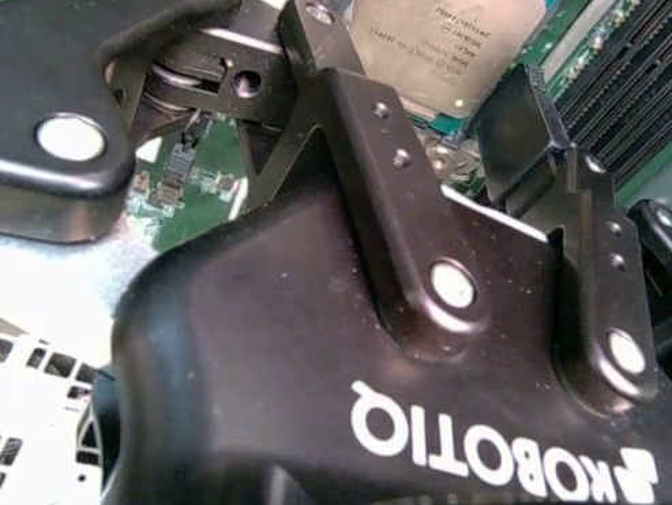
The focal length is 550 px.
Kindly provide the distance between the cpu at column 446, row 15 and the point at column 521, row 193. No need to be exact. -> 48 millimeters.
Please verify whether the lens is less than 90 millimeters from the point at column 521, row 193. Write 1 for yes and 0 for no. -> 0
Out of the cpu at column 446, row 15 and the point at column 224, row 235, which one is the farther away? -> The cpu at column 446, row 15.
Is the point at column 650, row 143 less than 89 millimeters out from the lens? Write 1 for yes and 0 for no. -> 0
